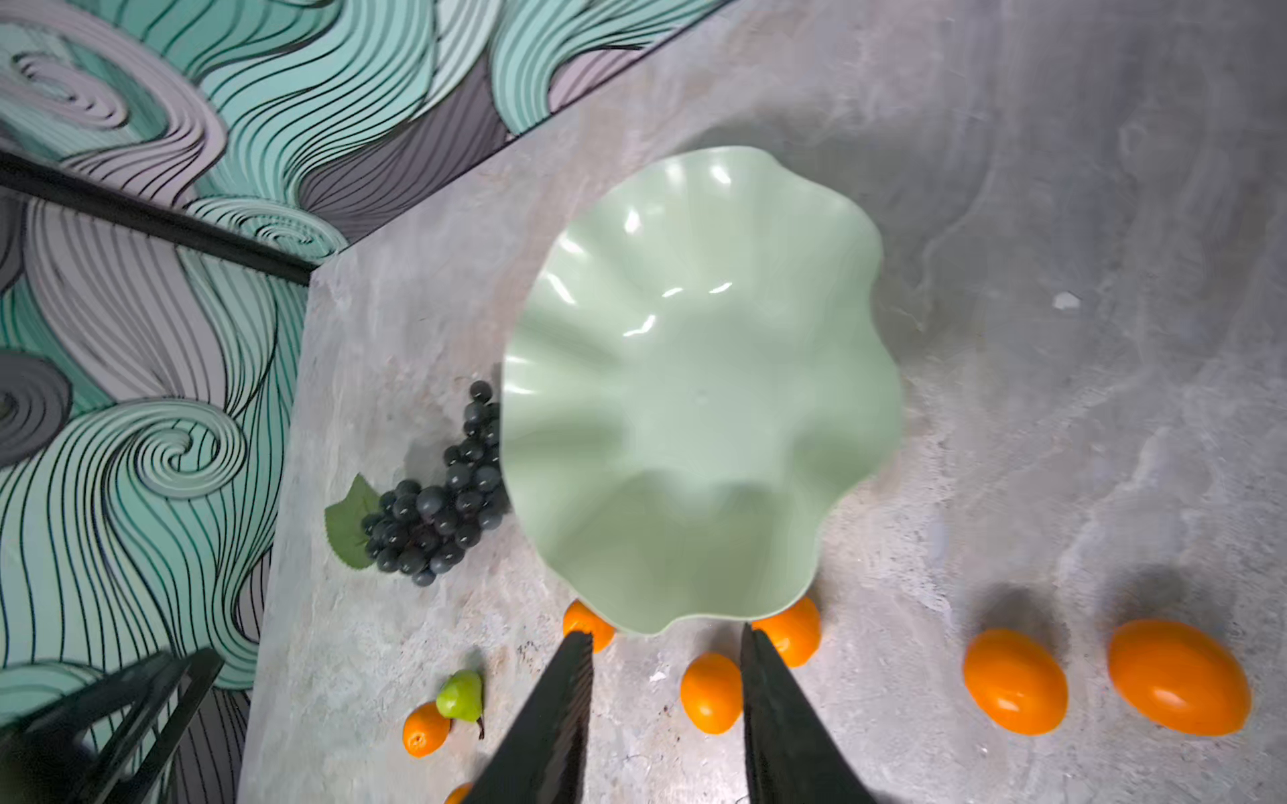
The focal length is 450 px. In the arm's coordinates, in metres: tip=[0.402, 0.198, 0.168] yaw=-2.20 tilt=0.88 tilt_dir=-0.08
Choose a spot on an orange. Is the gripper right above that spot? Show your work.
Orange: at (1016, 682)
Going straight down, the gripper lands at: (794, 590)
Gap right in the picture ≈ 0.071 m
Gap up in the picture ≈ -0.029 m
Picture right, in the arm's axes = (cos(yaw), sin(yaw)) = (cos(-2.20), sin(-2.20)) = (-0.589, -0.808)
Picture up, in the arm's axes = (-sin(yaw), cos(yaw)) = (0.808, -0.589)
Move = gap right · picture right + gap up · picture up = 0.071 · (-0.589, -0.808) + (-0.029) · (0.808, -0.589) = (-0.065, -0.040) m
New position = tip + move = (0.402, 0.198) + (-0.065, -0.040) = (0.337, 0.158) m
Distance to move = √((-0.065)² + (-0.040)²) = 0.076 m
Lined up (within 0.02 m)? 0.076 ≥ 0.02, so no
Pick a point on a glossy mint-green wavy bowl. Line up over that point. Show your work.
Glossy mint-green wavy bowl: at (704, 400)
Going straight down, the gripper lands at: (794, 590)
Gap right in the picture ≈ -0.063 m
Gap up in the picture ≈ 0.092 m
Picture right, in the arm's axes = (cos(yaw), sin(yaw)) = (cos(-2.20), sin(-2.20)) = (-0.589, -0.808)
Picture up, in the arm's axes = (-sin(yaw), cos(yaw)) = (0.808, -0.589)
Move = gap right · picture right + gap up · picture up = -0.063 · (-0.589, -0.808) + 0.092 · (0.808, -0.589) = (0.111, -0.003) m
New position = tip + move = (0.402, 0.198) + (0.111, -0.003) = (0.513, 0.195) m
Distance to move = √(0.111² + (-0.003)²) = 0.111 m
Lined up already (within 0.02 m)? 0.111 ≥ 0.02, so no
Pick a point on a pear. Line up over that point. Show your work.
Pear: at (462, 691)
Going straight down, the gripper lands at: (794, 590)
Gap right in the picture ≈ -0.256 m
Gap up in the picture ≈ -0.086 m
Picture right, in the arm's axes = (cos(yaw), sin(yaw)) = (cos(-2.20), sin(-2.20)) = (-0.589, -0.808)
Picture up, in the arm's axes = (-sin(yaw), cos(yaw)) = (0.808, -0.589)
Move = gap right · picture right + gap up · picture up = -0.256 · (-0.589, -0.808) + (-0.086) · (0.808, -0.589) = (0.081, 0.258) m
New position = tip + move = (0.402, 0.198) + (0.081, 0.258) = (0.483, 0.456) m
Distance to move = √(0.081² + 0.258²) = 0.270 m
Lined up already (within 0.02 m)? 0.270 ≥ 0.02, so no
